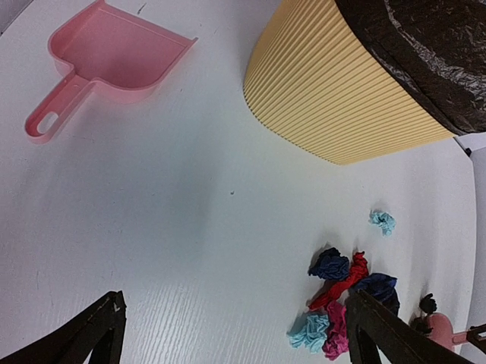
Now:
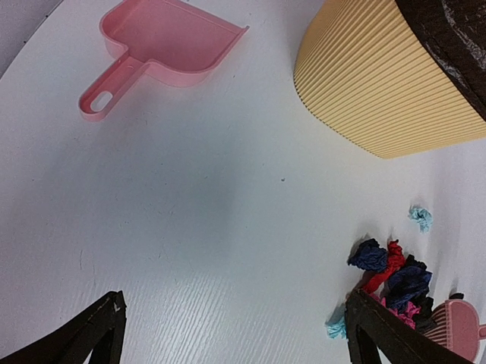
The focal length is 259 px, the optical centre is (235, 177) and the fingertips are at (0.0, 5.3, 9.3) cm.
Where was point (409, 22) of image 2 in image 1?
[352, 26]
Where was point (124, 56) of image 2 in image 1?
[70, 75]
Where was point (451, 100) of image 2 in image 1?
[402, 104]
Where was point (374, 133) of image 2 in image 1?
[328, 140]
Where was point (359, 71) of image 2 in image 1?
[307, 77]
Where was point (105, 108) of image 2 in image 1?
[50, 129]
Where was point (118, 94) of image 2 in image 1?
[63, 115]
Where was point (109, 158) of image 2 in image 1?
[57, 179]
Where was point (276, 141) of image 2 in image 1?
[224, 154]
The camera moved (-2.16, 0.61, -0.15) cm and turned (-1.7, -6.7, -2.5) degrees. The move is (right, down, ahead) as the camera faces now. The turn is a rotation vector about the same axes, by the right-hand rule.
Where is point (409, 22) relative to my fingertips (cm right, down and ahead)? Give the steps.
In image 1: (352, 26)
Lens distortion: too large to triangulate
Estimated depth: about 12.5 cm
Right of the camera: about 11.7 cm
Down from the camera: about -10.5 cm
Offset = (right, down, depth) - fingertips = (11.7, -10.5, 12.5) - (0.0, 5.3, 9.3) = (11.7, -15.8, 3.2) cm
Would closing now pinch that exact spot? no
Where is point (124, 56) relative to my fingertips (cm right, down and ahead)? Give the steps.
In image 1: (70, 75)
Lens distortion: too large to triangulate
Estimated depth: about 20.7 cm
Right of the camera: about -10.3 cm
Down from the camera: about -11.2 cm
Offset = (right, down, depth) - fingertips = (-10.3, -11.2, 20.7) - (0.0, 5.3, 9.3) = (-10.3, -16.5, 11.4) cm
Would closing now pinch that exact spot? no
